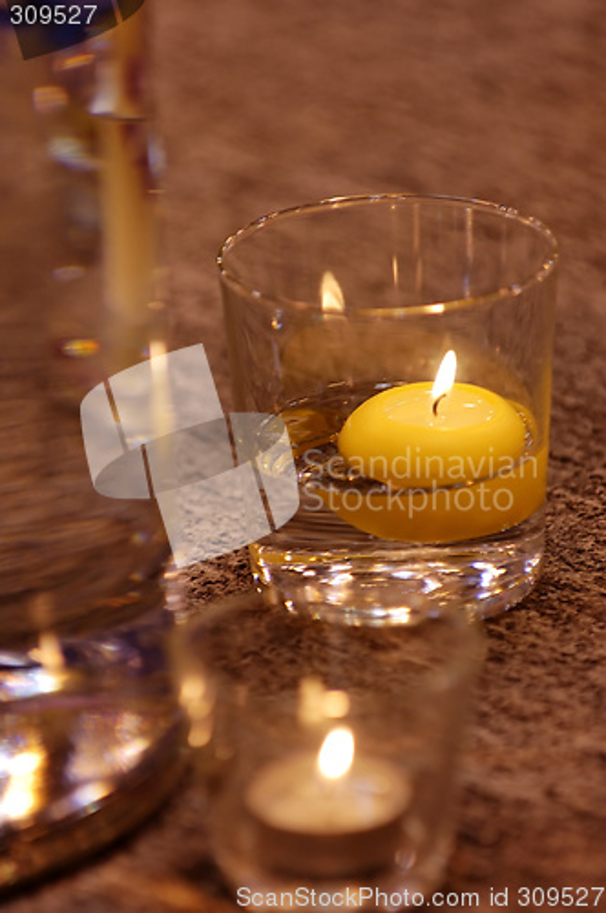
- Looking at this picture, how long is the thick glass base at pixel x=400, y=576 in centimeters? No need to be exact. Don't use digits.
- seven centimetres
- Find the distance between the clear drinking glass at pixel x=409, y=437 and the yellow candle at pixel x=440, y=462. Answer in centimeters. No need to be exact. Don't use digits.
- one centimetre
- Verify: width of the clear drinking glass at pixel x=409, y=437 > 10 centimetres? Return a boolean.
- false
- How wide does the yellow candle at pixel x=440, y=462 measure in centimeters? No need to be exact. Don't use digits.
- five centimetres
